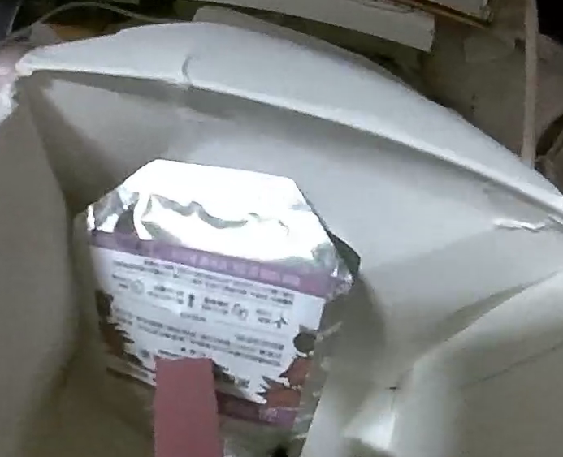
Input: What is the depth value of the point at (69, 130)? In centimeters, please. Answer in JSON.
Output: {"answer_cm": 12}
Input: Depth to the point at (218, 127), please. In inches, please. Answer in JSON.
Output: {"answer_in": 5}
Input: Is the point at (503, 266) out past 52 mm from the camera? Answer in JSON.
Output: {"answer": true}
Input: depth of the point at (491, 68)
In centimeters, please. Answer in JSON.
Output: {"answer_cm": 22}
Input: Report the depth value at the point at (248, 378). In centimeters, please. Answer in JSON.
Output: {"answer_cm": 14}
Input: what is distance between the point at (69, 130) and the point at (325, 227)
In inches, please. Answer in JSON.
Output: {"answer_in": 3}
